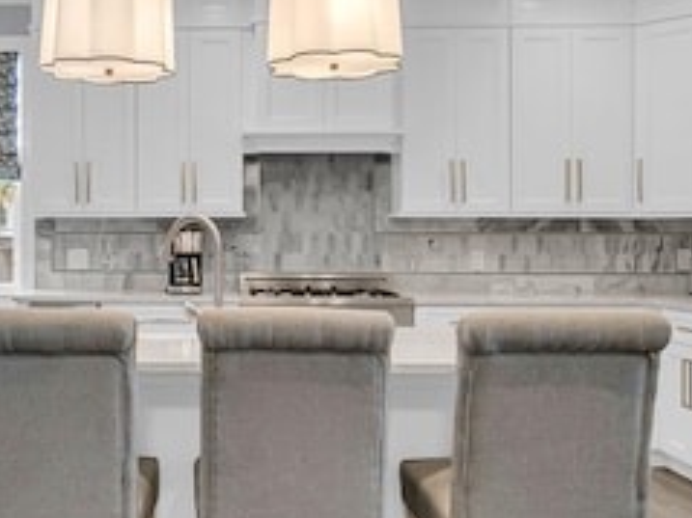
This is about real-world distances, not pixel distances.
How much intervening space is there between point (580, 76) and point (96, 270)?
287 centimetres

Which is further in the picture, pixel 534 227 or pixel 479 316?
pixel 534 227

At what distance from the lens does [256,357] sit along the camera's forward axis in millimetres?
2012

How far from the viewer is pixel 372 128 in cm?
527

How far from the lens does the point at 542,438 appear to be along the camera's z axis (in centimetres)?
210

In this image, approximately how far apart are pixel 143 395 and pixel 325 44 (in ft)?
3.38

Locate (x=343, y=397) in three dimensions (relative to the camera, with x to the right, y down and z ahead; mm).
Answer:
(-15, 294, 2059)

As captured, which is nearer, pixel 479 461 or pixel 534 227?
pixel 479 461

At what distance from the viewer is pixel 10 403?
1.97m

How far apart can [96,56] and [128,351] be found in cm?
78

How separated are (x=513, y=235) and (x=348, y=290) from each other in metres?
1.06

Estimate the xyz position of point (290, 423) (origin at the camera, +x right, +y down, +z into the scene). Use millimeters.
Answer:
(-124, 351, 2049)

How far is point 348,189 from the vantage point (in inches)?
222

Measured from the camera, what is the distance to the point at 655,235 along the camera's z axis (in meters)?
5.84

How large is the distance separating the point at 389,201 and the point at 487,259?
661mm

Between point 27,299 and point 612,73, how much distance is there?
3.38 m

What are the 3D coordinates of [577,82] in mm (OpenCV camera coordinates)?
(1189, -937, 5416)

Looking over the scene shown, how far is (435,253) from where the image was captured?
18.8 feet

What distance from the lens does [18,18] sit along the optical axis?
5.38m

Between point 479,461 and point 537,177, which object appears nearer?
point 479,461

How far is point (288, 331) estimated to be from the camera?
1.99 m
